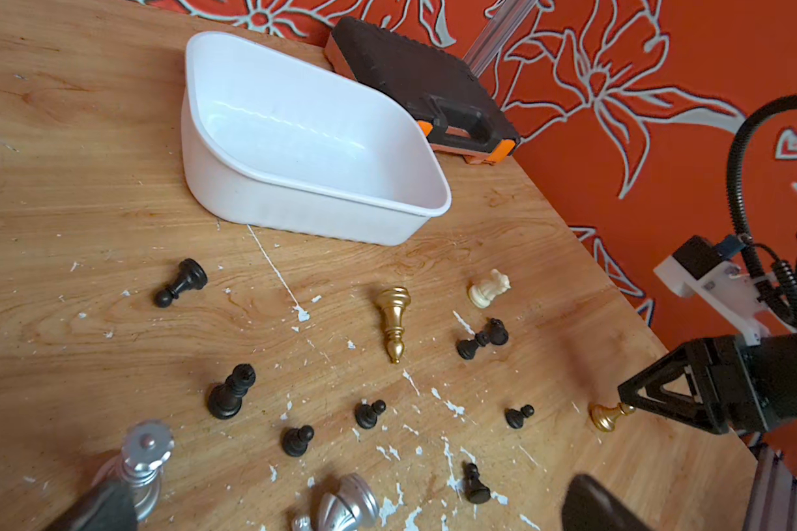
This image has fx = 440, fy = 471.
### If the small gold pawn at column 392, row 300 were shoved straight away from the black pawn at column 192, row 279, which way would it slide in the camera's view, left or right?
right

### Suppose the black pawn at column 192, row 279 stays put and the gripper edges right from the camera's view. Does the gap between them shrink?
no

